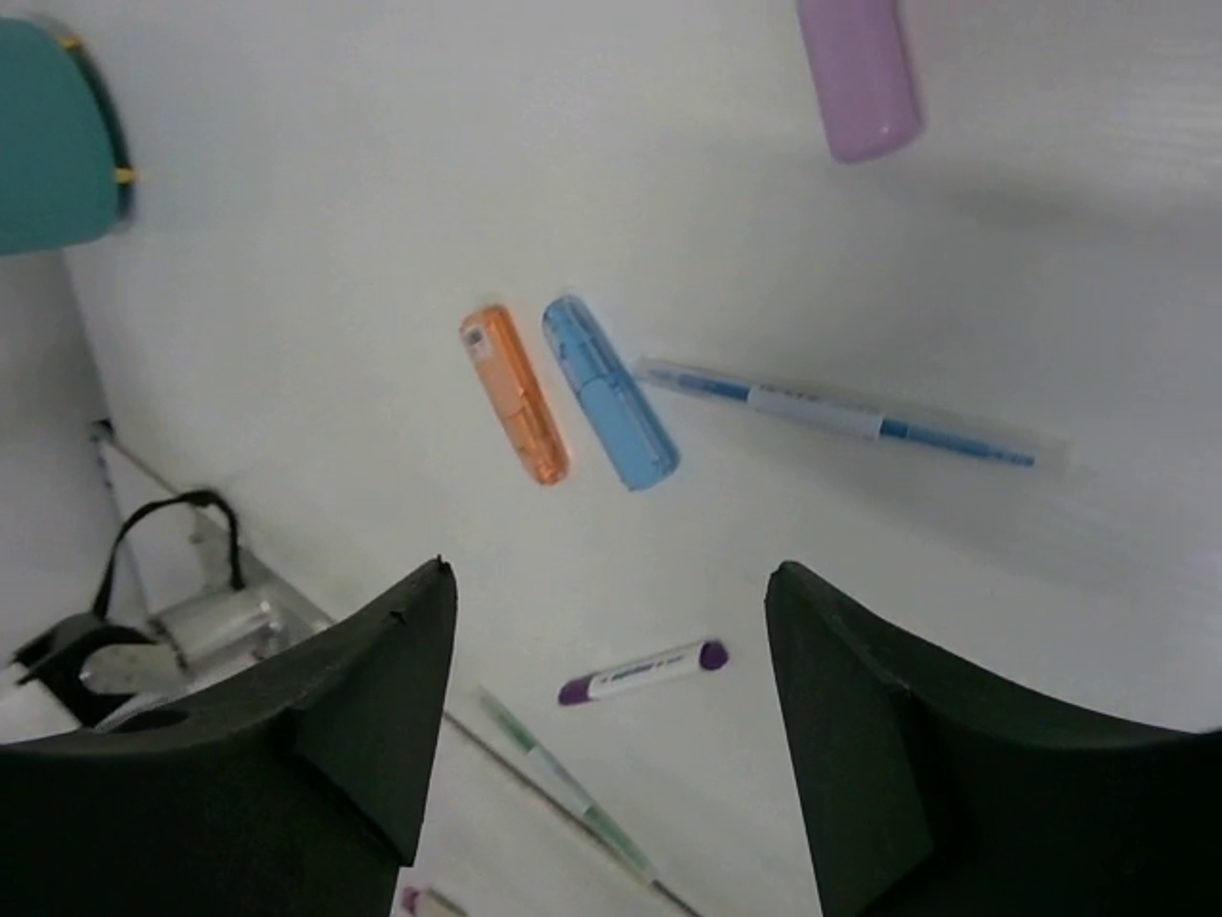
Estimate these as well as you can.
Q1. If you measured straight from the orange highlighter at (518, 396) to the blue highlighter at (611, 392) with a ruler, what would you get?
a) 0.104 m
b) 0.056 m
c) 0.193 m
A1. b) 0.056 m

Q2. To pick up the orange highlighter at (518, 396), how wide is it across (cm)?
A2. 2.5 cm

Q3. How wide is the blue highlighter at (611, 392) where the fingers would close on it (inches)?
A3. 1.0 in

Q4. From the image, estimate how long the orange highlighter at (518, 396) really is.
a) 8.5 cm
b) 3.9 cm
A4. a) 8.5 cm

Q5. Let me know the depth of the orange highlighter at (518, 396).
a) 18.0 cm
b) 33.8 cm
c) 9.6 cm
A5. b) 33.8 cm

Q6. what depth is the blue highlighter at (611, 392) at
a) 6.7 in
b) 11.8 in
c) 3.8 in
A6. b) 11.8 in

